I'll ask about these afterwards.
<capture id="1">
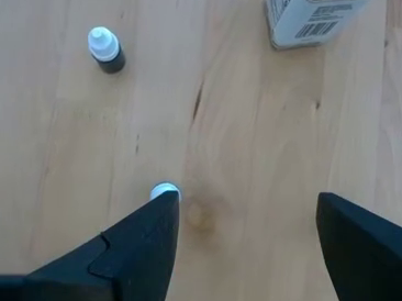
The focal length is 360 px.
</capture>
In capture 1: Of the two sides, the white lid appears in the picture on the left.
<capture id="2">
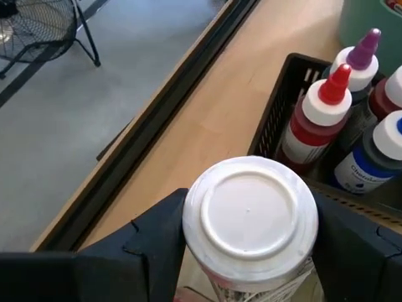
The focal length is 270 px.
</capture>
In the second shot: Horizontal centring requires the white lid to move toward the left.
